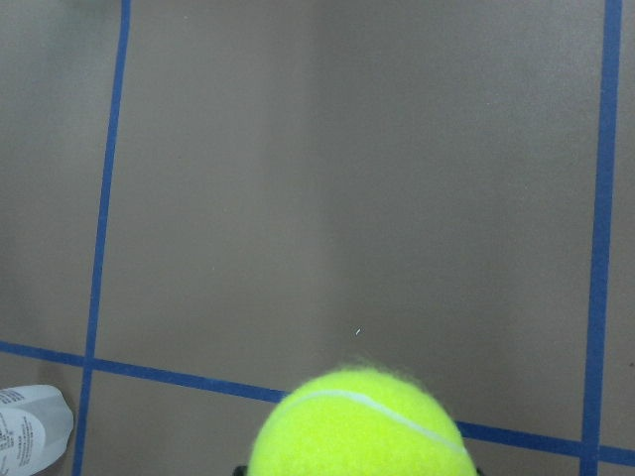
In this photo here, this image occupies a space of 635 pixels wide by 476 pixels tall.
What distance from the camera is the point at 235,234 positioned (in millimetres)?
376

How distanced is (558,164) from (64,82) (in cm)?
44.2

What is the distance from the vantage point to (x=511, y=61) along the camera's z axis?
0.323 metres

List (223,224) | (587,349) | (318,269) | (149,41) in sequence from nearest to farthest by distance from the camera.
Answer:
1. (587,349)
2. (318,269)
3. (223,224)
4. (149,41)

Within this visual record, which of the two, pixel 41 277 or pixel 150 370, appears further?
pixel 41 277

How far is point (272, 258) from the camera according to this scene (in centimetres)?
36.5

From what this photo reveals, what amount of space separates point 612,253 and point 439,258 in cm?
10.9

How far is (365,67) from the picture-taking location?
355mm

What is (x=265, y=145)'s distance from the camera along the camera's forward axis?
14.77 inches

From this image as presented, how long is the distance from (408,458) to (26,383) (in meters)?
0.436

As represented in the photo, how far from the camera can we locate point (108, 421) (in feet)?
1.301

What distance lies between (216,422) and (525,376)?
23.5 centimetres

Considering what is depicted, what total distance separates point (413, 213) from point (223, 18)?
0.238 m

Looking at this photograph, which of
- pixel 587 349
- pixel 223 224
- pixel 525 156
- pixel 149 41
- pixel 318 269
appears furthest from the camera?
pixel 149 41

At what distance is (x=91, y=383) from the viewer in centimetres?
40.5

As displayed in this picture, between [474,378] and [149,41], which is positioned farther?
[149,41]

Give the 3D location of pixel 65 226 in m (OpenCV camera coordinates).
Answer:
(-0.236, -0.009, 0.429)

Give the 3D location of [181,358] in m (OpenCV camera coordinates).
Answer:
(-0.114, 0.102, 0.381)

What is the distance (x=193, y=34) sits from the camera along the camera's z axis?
40.5 centimetres

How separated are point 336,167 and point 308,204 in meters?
0.037

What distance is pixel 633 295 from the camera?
290mm

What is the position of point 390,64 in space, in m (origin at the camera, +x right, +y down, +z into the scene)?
(0.056, -0.131, 0.350)

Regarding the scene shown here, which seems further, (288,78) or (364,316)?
(288,78)
